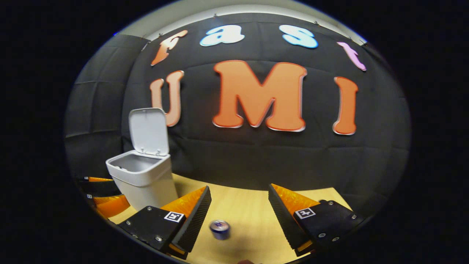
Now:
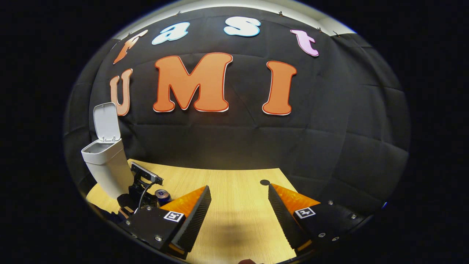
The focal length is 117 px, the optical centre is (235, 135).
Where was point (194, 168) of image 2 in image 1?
[250, 189]
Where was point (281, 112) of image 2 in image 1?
[348, 132]
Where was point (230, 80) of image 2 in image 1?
[305, 95]
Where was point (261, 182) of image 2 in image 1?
hidden
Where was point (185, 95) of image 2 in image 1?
[257, 109]
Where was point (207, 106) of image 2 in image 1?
[281, 124]
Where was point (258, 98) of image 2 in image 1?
[328, 116]
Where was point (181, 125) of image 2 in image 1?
[248, 144]
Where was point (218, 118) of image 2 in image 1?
[288, 138]
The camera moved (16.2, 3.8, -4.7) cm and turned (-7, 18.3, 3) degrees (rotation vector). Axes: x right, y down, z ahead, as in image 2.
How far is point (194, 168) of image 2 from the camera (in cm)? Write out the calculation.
Same point in image 1: (250, 189)
Lens distortion: too large to triangulate
Depth by eye ≈ 68.5 cm
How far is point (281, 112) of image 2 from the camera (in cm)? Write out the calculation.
Same point in image 1: (348, 132)
Lens distortion: too large to triangulate
Depth by eye ≈ 57.4 cm
